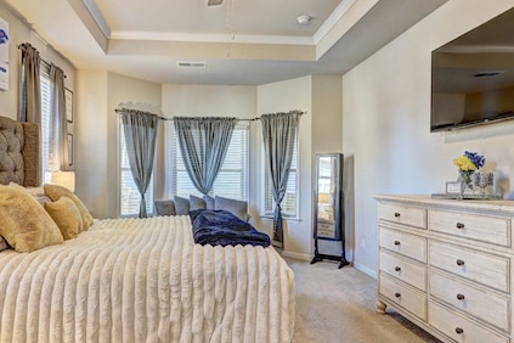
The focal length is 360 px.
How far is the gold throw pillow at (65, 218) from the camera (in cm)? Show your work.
Opposite edges: (51, 200), (74, 237)
Physical span ≈ 27.4 cm
Span in the image = √((74 − 51)² + (237 − 200)²) = 44 px
Depth = focal length × physical span ÷ span in the image = 360 × 27.4 ÷ 44 = 224.2 cm
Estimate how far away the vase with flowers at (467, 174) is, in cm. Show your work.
Opposite edges: (467, 150), (467, 194)
Physical span ≈ 30.3 cm
Span in the image = 194 − 150 = 44 px
Depth = focal length × physical span ÷ span in the image = 360 × 30.3 ÷ 44 = 247.9 cm
